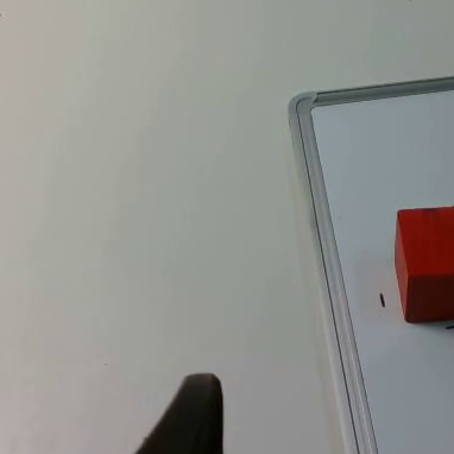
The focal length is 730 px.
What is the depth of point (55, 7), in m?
0.727
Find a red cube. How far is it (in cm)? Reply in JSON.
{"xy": [446, 260], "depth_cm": 41.1}
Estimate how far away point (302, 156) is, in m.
0.555
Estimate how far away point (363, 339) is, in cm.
44.5
